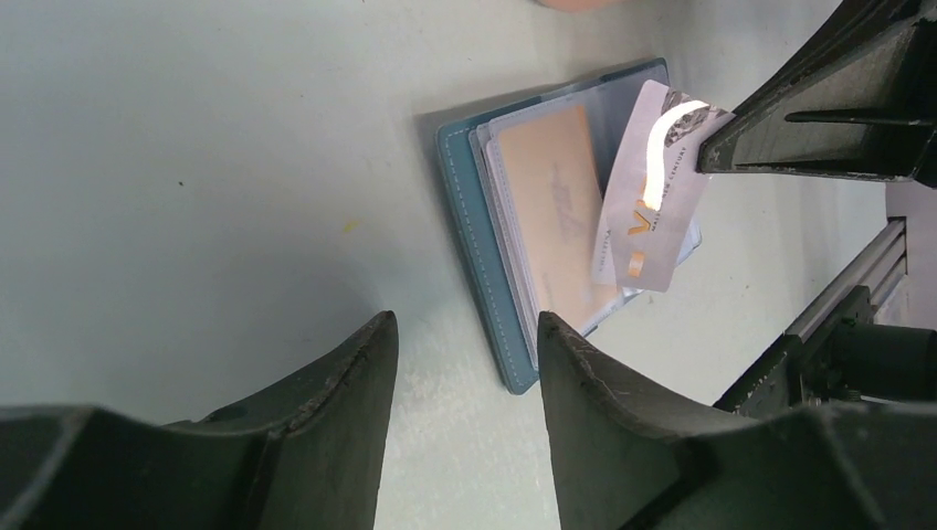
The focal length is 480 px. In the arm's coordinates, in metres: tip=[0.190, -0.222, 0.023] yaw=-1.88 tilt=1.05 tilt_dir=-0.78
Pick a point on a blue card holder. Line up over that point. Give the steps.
Blue card holder: at (456, 159)
Going straight down, the gripper lands at: (432, 318)
Offset right in the image: about 0.001 m
Offset up in the image: about 0.053 m
Image right, in the arm's axes = (cos(yaw), sin(yaw)) = (cos(-1.88), sin(-1.88)) = (-0.304, -0.953)
Image up, in the arm's axes = (-sin(yaw), cos(yaw)) = (0.953, -0.304)
Move = offset right * image right + offset up * image up = 0.001 * (-0.304, -0.953) + 0.053 * (0.953, -0.304) = (0.050, -0.017) m
New position = tip + move = (0.190, -0.222) + (0.050, -0.017) = (0.240, -0.239) m
Length of the move = sqrt(0.050^2 + (-0.017)^2) = 0.053 m
Lined up to begin with (within 0.02 m)? 0.053 >= 0.02, so no
